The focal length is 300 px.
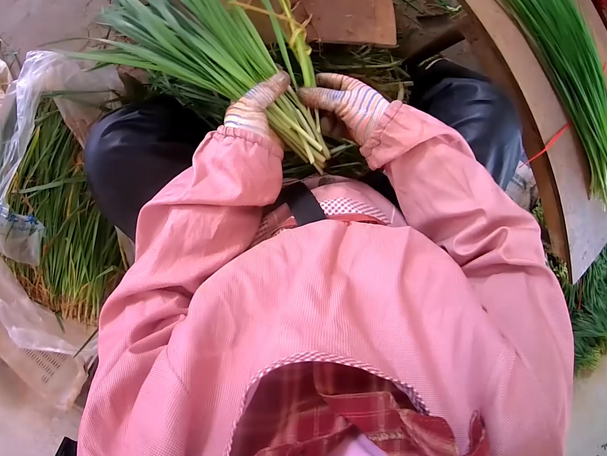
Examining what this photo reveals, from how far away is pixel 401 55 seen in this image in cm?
62.8

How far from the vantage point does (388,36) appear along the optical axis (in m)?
0.337

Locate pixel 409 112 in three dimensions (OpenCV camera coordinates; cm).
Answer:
(11.6, -12.1, 28.3)

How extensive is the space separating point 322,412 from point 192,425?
7.4cm

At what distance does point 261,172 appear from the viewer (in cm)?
30.0

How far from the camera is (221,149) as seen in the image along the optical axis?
0.287 m

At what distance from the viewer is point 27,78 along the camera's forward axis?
0.302 metres

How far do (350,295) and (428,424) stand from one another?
0.107 meters

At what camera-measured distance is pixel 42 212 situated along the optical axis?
428 mm

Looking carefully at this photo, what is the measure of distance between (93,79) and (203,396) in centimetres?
59.7

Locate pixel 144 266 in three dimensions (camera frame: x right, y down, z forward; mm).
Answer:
(-153, 38, 255)

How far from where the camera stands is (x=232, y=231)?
30.1cm

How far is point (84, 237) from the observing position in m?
0.463

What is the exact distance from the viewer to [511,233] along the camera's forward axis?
0.228 m

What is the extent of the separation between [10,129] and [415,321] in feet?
2.587

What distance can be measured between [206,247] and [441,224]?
246 millimetres

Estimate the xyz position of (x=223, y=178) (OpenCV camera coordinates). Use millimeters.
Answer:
(-81, -51, 291)

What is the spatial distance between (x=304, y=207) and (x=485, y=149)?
0.242 metres
